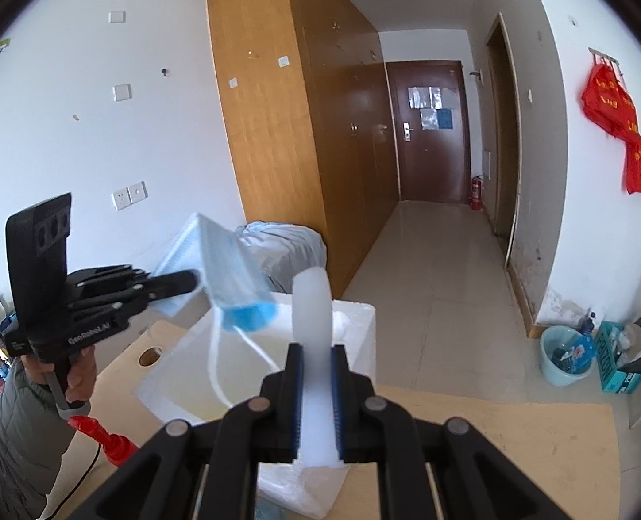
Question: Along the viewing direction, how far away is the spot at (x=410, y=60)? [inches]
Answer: 107.3 inches

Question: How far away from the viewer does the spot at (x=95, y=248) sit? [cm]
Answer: 87.4 centimeters

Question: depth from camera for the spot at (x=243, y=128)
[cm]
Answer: 146.1 centimeters

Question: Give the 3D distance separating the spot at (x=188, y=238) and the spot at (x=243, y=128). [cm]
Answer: 153.6 centimeters

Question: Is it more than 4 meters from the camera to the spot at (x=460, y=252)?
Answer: No

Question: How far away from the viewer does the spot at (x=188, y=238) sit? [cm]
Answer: 19.2 centimeters

